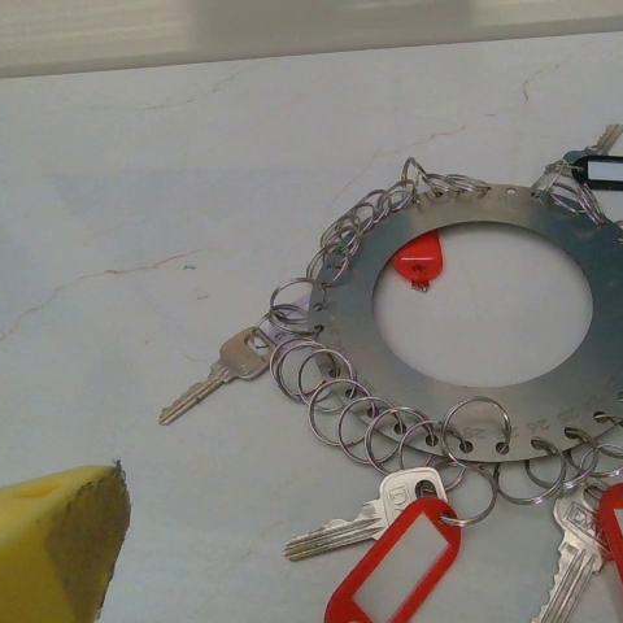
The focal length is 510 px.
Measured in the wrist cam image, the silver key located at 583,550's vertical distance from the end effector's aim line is 0.05 m down.
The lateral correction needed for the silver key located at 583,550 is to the right.
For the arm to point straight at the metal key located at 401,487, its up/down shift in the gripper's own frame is 0.05 m down.
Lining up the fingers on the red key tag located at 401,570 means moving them 0.01 m to the right and 0.06 m down.
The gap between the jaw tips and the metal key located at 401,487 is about 0.07 m.
